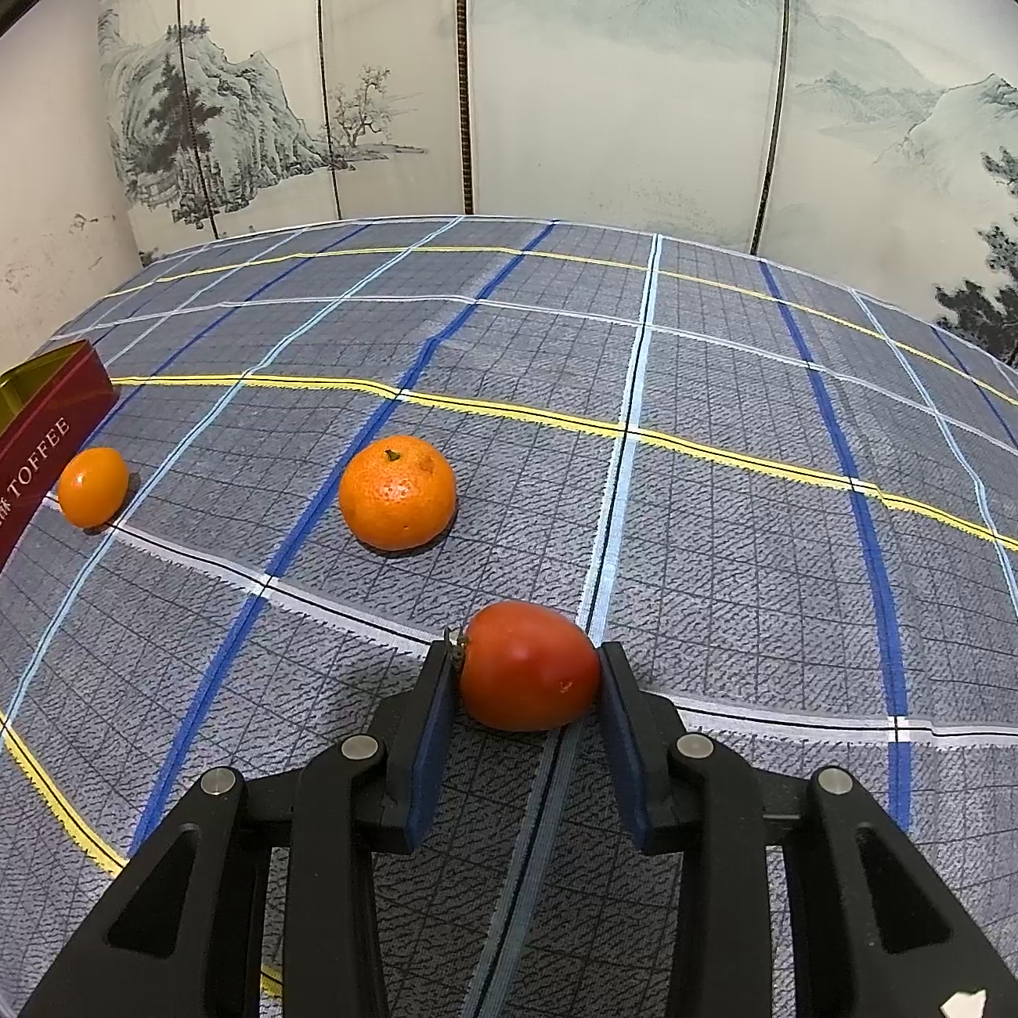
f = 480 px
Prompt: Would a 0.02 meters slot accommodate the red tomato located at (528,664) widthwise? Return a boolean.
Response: false

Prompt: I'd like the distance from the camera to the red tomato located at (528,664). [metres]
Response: 0.100

